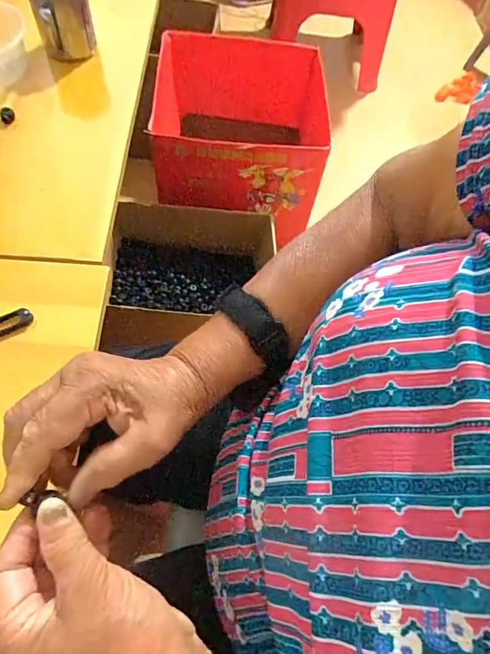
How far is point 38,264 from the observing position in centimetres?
45.4

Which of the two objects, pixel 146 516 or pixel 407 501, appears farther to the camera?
pixel 146 516

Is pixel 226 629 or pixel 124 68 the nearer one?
pixel 226 629

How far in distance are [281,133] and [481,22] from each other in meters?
1.221

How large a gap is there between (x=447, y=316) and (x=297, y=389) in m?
0.106

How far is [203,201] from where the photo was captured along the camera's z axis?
95.1cm

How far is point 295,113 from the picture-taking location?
4.009 feet

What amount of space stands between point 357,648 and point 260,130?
1.235 metres

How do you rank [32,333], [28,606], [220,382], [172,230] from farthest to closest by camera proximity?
1. [172,230]
2. [32,333]
3. [220,382]
4. [28,606]

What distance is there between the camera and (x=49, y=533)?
214 millimetres

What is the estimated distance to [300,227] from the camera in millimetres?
1012

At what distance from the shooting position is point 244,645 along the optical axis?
265 mm

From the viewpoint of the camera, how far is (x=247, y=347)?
0.291 meters

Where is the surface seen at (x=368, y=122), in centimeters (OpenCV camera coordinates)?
(46.3, -76.0, 164.0)

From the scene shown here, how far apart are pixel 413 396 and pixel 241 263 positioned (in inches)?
32.11

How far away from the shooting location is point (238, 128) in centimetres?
120.1

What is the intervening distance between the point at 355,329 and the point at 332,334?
16 mm

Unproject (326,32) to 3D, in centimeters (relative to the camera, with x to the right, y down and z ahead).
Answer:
(31.2, -112.4, 171.4)

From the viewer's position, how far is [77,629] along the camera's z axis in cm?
18.5

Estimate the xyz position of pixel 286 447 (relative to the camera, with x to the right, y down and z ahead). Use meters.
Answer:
(0.025, 0.073, 0.242)

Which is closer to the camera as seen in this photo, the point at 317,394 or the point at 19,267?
the point at 317,394

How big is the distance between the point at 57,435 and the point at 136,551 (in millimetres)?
246

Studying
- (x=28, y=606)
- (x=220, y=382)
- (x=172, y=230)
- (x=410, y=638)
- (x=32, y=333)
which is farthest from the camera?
(x=172, y=230)
